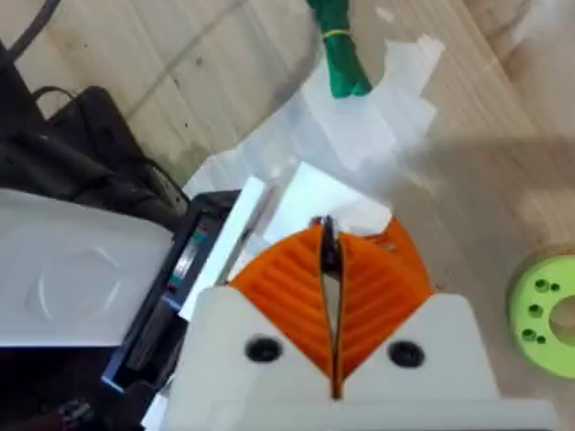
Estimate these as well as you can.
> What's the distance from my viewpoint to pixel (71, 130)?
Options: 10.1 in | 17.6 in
17.6 in
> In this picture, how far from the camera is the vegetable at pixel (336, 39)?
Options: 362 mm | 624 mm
362 mm
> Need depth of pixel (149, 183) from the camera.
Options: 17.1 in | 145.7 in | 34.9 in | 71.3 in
17.1 in
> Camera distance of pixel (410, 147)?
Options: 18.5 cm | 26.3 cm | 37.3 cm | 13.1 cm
37.3 cm
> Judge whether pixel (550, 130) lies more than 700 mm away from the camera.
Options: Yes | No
No
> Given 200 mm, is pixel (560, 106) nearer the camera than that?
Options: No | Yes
No
